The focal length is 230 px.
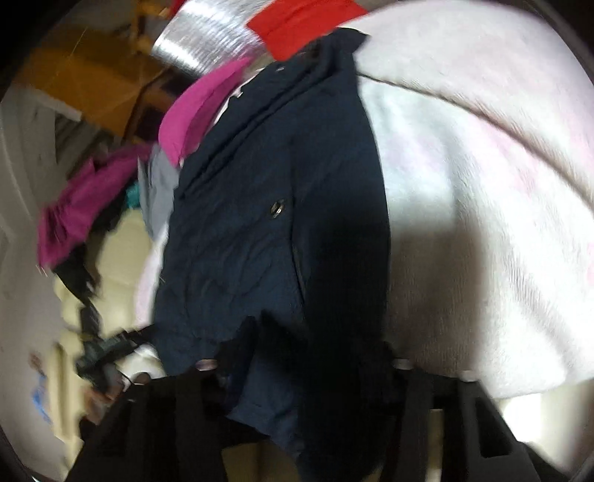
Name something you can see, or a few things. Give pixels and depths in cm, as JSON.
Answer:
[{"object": "jacket", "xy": [267, 230], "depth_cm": 15.9}]

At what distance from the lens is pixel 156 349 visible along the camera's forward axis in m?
0.286

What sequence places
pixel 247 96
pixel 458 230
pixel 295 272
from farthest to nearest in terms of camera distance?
pixel 247 96 → pixel 295 272 → pixel 458 230

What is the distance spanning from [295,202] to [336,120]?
0.077 metres

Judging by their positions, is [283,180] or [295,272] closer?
[295,272]

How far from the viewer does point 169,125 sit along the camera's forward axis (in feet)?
1.797

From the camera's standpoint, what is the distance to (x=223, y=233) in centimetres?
21.2

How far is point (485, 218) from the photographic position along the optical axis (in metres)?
0.078

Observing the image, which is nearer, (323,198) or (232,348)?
(232,348)

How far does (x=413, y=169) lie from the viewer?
11.1 cm

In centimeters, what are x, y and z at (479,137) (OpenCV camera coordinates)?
(10.1, -6.9, 8.4)

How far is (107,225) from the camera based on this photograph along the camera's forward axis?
671 mm

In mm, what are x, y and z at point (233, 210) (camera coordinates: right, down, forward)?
(-66, -50, 214)

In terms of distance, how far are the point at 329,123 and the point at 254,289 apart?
139mm

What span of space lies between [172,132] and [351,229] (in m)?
0.708

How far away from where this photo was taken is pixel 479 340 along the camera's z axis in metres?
0.068

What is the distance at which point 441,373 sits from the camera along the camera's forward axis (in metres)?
0.076

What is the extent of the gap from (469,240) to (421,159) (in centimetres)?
5.6
